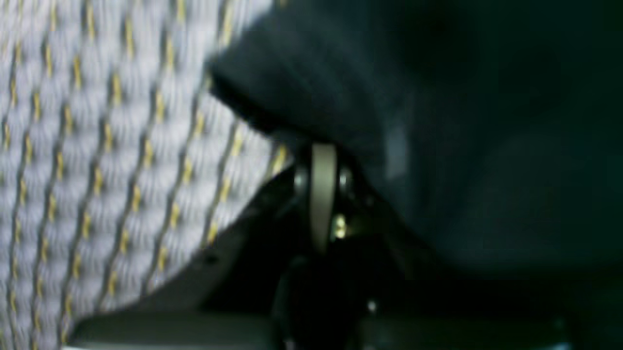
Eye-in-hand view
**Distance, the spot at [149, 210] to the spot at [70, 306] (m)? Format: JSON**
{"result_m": 0.091}

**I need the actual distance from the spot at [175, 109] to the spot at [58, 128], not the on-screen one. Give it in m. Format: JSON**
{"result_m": 0.083}

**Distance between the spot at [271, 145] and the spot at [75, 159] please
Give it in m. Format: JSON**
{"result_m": 0.131}

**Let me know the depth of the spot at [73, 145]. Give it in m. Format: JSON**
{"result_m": 0.169}

